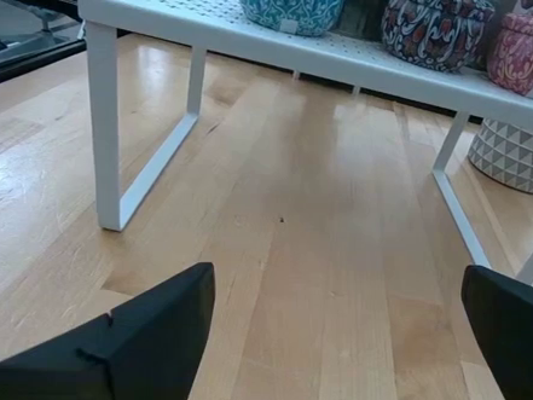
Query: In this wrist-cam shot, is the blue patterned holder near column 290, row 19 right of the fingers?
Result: No
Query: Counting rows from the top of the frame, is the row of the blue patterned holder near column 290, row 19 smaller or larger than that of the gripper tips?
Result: Smaller
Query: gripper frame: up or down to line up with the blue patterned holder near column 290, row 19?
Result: Up
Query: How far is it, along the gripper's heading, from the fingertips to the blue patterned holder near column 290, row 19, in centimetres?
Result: 13.9 cm
